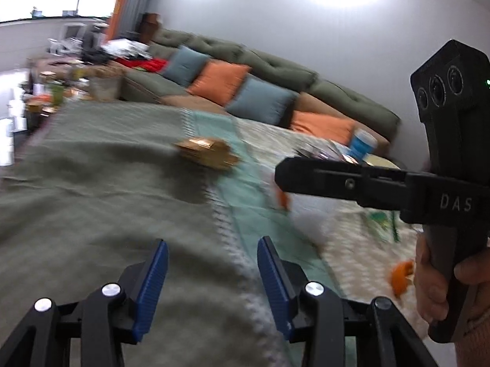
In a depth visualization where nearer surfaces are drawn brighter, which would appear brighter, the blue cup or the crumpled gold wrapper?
the crumpled gold wrapper
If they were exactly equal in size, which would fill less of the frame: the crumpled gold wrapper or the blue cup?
the blue cup
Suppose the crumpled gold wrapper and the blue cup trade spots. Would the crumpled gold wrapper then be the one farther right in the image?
yes
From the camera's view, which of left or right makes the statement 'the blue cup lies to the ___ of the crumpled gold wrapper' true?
right
